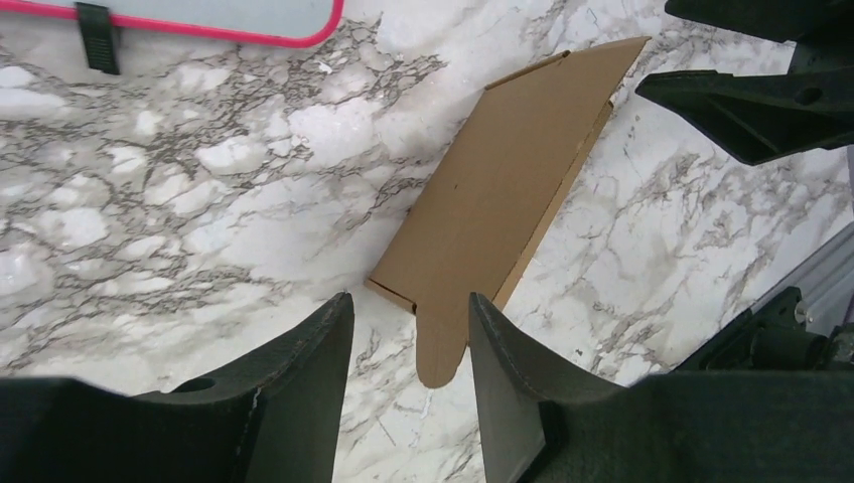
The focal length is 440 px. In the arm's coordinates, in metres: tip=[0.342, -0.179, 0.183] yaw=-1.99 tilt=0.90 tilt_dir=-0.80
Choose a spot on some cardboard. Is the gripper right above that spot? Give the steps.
Cardboard: at (466, 240)
Spot straight below the gripper: (315, 262)
Offset right in the picture ~ 0.065 m
Offset up in the picture ~ 0.017 m
Picture right, in the arm's axes = (cos(yaw), sin(yaw)) = (cos(-1.99), sin(-1.99)) = (-0.407, -0.913)
Picture up, in the arm's axes = (-sin(yaw), cos(yaw)) = (0.913, -0.407)
Move = offset right * picture right + offset up * picture up = 0.065 * (-0.407, -0.913) + 0.017 * (0.913, -0.407) = (-0.011, -0.066) m
Target = tip + move = (0.342, -0.179) + (-0.011, -0.066) = (0.331, -0.245) m
Distance to move = sqrt((-0.011)**2 + (-0.066)**2) = 0.067 m
Lined up (within 0.02 m)? 0.067 >= 0.02, so no
